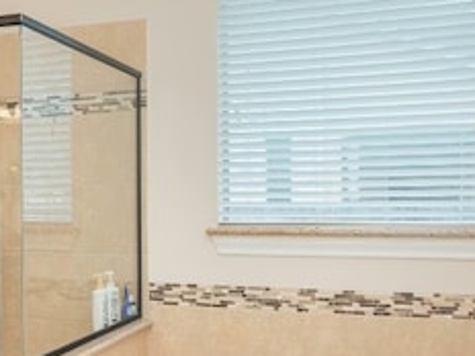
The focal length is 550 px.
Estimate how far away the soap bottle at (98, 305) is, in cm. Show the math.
Edge pixels: (98, 273), (98, 331)
Physical span ~ 22.7 cm
Span in pixels = 331 - 273 = 58 px
Depth = focal length * physical span / span in pixels = 550 * 22.7 / 58 = 215.3 cm
